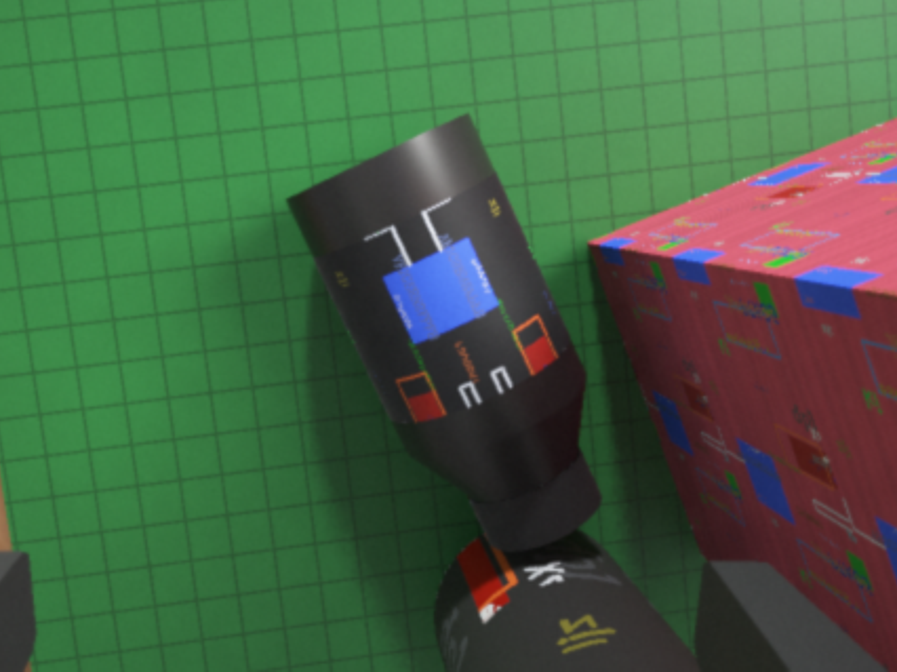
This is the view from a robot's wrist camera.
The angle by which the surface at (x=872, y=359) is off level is 90°.
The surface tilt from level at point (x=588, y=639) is 90°.
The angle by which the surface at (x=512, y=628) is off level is 90°.
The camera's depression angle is 78°.
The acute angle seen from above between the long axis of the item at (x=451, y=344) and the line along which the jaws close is 64°.
